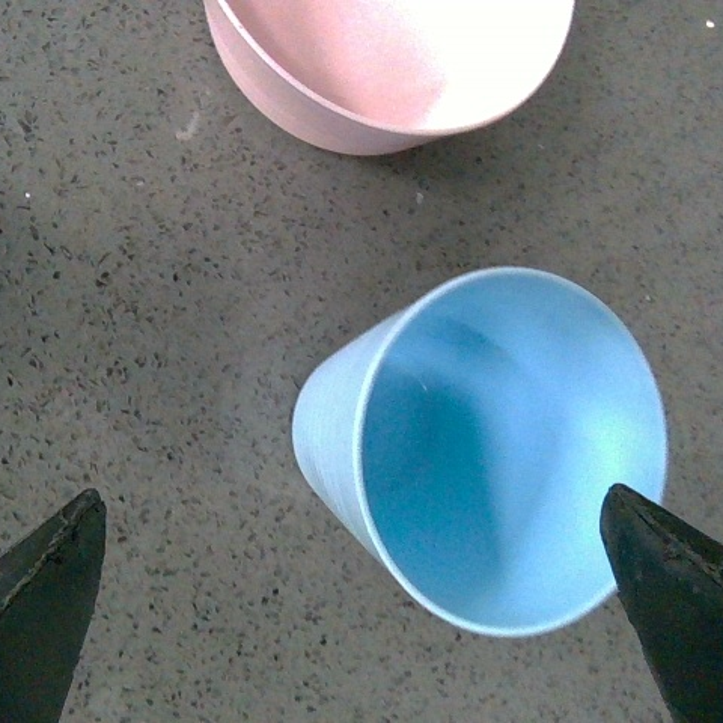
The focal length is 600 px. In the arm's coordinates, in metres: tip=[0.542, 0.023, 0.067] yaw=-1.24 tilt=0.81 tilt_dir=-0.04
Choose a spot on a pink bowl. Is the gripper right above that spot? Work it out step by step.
Pink bowl: pixel (356, 76)
Going straight down, the gripper lands at: (220, 500)
Error right in the image ≈ 0.035 m
Error up in the image ≈ 0.142 m
Image right, in the arm's axes = (cos(yaw), sin(yaw)) = (cos(-1.24), sin(-1.24)) = (0.325, -0.946)
Image up, in the arm's axes = (-sin(yaw), cos(yaw)) = (0.946, 0.325)
Move = error right · image right + error up · image up = 0.035 · (0.325, -0.946) + 0.142 · (0.946, 0.325) = (0.146, 0.013) m
New position = tip + move = (0.542, 0.023) + (0.146, 0.013) = (0.688, 0.036) m
Length of the move = √(0.146² + 0.013²) = 0.147 m
Lined up (within 0.02 m)? 0.147 ≥ 0.02, so no
